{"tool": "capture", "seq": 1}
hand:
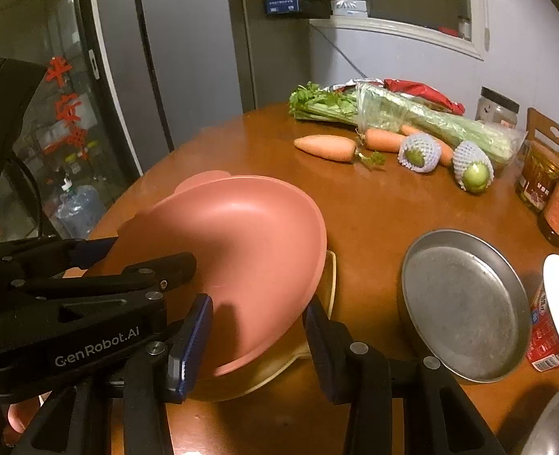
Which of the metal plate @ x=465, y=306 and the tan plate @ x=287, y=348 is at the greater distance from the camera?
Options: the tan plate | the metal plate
the metal plate

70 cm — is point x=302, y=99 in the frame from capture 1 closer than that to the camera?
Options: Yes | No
Yes

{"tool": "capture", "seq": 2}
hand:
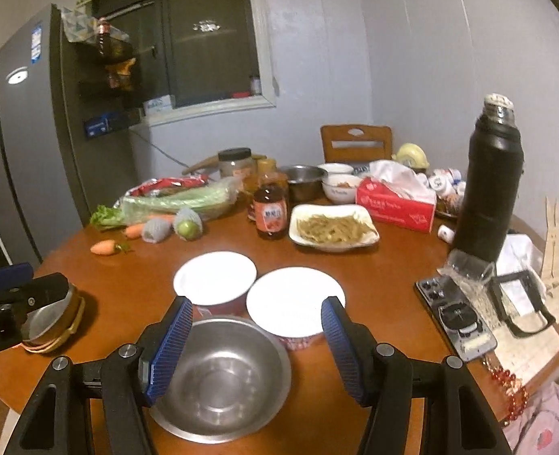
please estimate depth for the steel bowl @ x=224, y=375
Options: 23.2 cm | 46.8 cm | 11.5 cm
23.2 cm

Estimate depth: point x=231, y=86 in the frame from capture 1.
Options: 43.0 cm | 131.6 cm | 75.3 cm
75.3 cm

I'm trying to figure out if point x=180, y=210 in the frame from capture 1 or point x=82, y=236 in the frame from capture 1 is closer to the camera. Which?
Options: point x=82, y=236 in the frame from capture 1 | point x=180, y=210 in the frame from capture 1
point x=180, y=210 in the frame from capture 1

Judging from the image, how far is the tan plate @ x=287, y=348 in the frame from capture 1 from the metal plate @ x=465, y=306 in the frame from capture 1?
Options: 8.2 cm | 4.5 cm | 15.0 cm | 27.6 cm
15.0 cm

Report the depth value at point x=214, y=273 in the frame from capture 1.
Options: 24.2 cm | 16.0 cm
16.0 cm

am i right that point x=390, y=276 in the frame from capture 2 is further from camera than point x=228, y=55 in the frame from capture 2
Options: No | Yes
No

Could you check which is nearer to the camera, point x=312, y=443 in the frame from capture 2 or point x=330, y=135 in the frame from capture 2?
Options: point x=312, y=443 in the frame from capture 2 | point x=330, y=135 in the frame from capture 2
point x=312, y=443 in the frame from capture 2

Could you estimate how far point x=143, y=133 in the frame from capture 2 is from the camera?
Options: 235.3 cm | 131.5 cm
131.5 cm

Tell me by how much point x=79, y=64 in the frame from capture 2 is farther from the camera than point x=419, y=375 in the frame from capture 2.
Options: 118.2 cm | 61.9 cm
61.9 cm

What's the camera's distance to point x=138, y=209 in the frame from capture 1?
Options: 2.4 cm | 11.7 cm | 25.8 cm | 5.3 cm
25.8 cm

